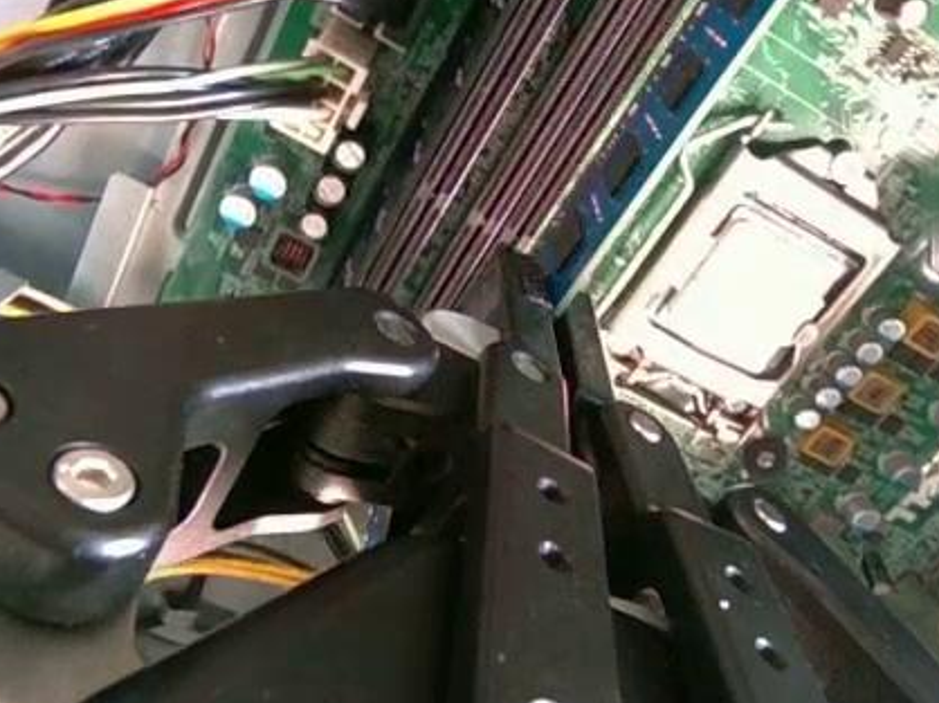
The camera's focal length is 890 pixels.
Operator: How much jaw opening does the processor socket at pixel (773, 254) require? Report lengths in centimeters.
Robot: ~5.5 cm
